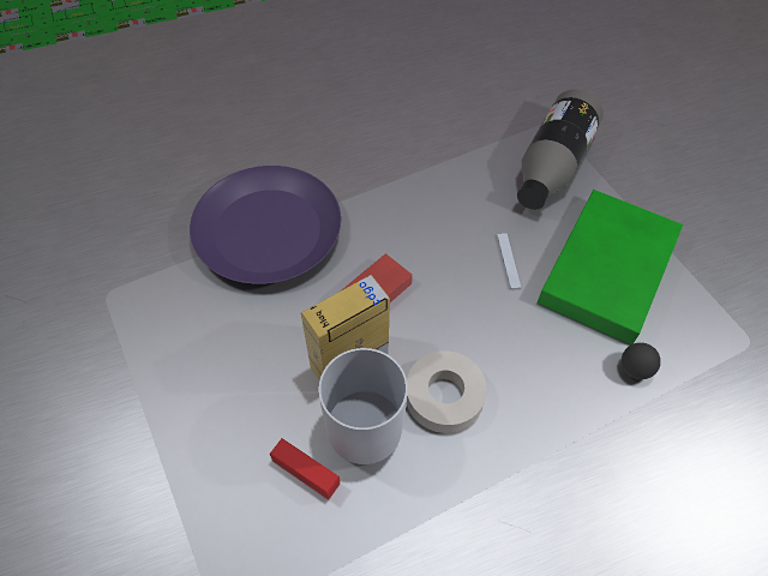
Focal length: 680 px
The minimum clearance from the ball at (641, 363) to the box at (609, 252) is 0.008 m.
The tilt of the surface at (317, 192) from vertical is 57°.
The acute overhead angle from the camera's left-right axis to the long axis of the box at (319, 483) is 33°.
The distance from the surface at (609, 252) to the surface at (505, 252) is 0.100 m.
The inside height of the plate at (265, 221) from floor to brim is 0.014 m.
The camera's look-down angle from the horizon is 57°.
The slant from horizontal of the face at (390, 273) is 0°.
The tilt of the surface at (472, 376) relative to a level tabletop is 0°.
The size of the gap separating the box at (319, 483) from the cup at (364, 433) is 0.018 m.
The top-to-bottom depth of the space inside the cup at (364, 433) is 0.076 m.
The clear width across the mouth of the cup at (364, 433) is 0.065 m.
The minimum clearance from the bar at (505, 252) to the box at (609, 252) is 0.020 m.
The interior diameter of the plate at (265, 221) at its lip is 0.151 m.
